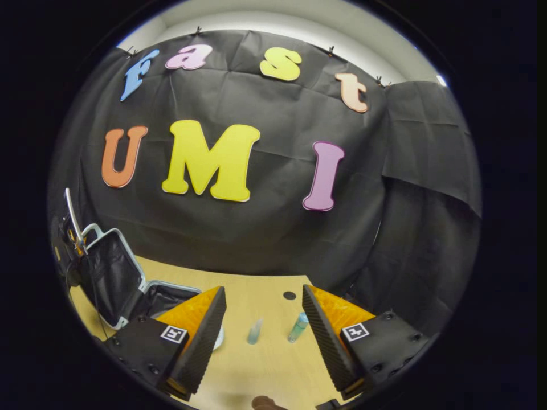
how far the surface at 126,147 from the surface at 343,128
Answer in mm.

991

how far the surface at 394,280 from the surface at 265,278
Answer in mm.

724

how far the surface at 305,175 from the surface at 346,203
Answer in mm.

274

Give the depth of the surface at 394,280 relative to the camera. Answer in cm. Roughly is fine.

74

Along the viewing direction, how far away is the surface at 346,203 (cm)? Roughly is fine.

80

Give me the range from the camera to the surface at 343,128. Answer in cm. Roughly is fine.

70

